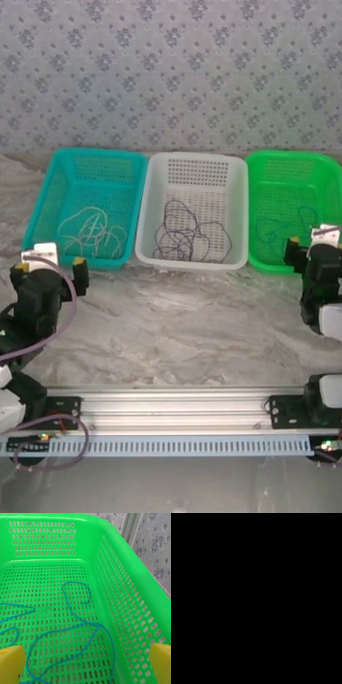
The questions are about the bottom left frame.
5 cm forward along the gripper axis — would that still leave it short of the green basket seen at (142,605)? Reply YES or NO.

YES

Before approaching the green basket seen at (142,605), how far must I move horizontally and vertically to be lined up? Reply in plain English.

You point straight at the green basket seen at (142,605) after moving 6.1 cm right and 0.0 cm up.

